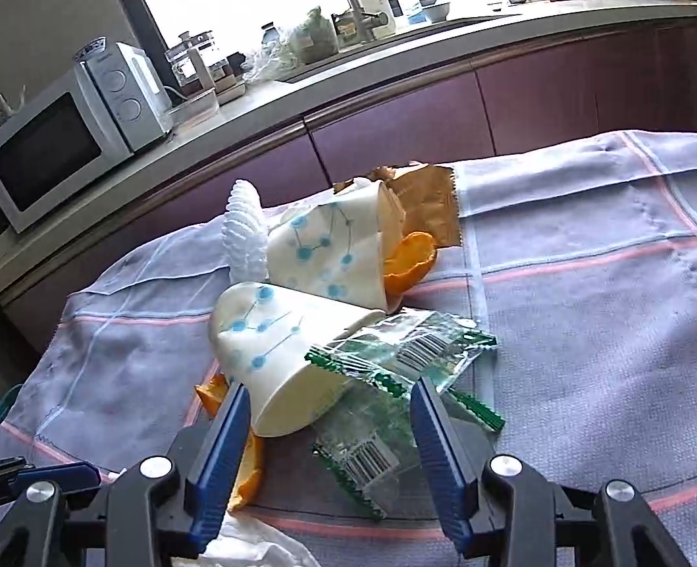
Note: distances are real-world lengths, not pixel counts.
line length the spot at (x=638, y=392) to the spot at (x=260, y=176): 0.628 m
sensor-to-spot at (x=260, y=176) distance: 0.657 m
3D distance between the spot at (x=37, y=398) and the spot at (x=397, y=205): 0.372 m
